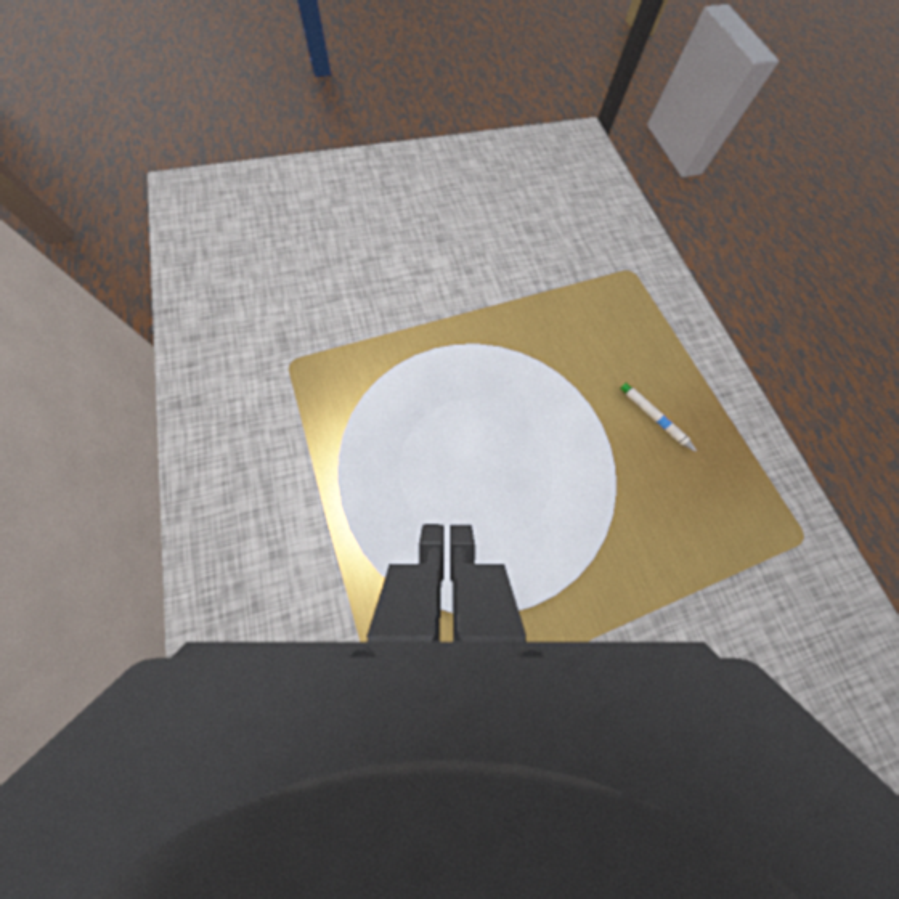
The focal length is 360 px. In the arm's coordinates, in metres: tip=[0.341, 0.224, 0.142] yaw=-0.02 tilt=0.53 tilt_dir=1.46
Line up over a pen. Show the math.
Pen: pixel (657, 416)
Where the gripper would land: (435, 559)
Offset right in the picture ≈ 0.235 m
Offset up in the picture ≈ 0.148 m
Picture right, in the arm's axes = (cos(yaw), sin(yaw)) = (cos(-0.02), sin(-0.02)) = (1.000, -0.020)
Picture up, in the arm's axes = (-sin(yaw), cos(yaw)) = (0.020, 1.000)
Move = offset right × picture right + offset up × picture up = 0.235 × (1.000, -0.020) + 0.148 × (0.020, 1.000) = (0.238, 0.143) m
New position = tip + move = (0.341, 0.224) + (0.238, 0.143) = (0.579, 0.367) m
Distance to move = √(0.238² + 0.143²) = 0.278 m
Lined up before moving (within 0.02 m)? 0.278 ≥ 0.02, so no
